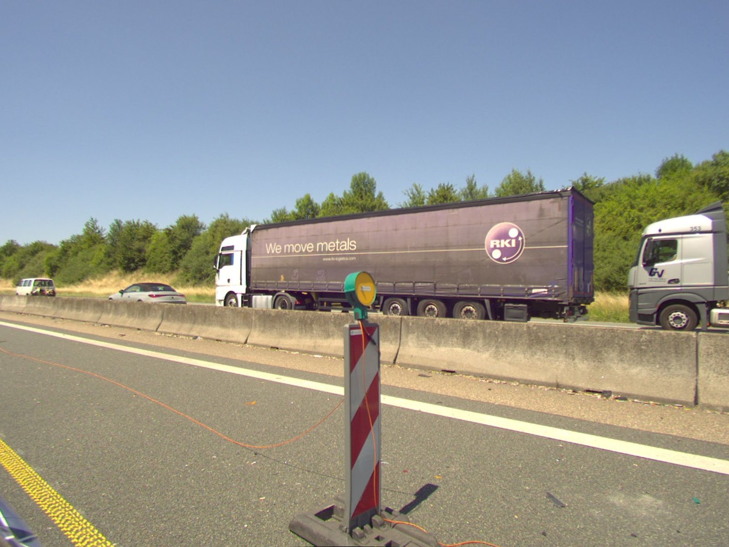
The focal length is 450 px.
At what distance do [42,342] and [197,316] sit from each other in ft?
12.0

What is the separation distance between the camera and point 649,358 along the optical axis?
5477 millimetres

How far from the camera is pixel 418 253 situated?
15085 millimetres

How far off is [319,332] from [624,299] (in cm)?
773

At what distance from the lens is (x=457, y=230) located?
14230 mm

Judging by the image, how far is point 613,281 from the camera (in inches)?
454

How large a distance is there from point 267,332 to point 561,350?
5.94 meters

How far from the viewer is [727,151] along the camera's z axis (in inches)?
1017

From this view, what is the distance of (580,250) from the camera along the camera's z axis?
12.1 metres

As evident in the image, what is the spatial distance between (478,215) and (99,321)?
12.8 m

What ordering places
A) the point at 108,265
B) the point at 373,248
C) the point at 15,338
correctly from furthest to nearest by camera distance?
the point at 108,265 → the point at 373,248 → the point at 15,338

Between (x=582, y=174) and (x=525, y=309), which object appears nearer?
(x=525, y=309)

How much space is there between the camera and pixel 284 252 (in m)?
19.2

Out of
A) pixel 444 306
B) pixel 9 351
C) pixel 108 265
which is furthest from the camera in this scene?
pixel 108 265

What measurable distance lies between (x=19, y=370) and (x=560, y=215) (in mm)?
12486

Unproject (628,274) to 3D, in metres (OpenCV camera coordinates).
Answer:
(6.48, 0.02, 11.37)

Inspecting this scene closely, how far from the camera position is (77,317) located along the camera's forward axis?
16.0 m

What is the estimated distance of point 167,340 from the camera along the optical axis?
11.1 meters

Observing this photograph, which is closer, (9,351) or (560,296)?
(9,351)

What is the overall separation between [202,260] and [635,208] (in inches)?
1793

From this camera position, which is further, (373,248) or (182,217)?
(182,217)

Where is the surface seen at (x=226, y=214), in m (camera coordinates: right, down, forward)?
(-16.96, -7.06, 55.22)

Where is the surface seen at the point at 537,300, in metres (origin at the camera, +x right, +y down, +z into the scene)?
(4.81, 0.72, 12.77)
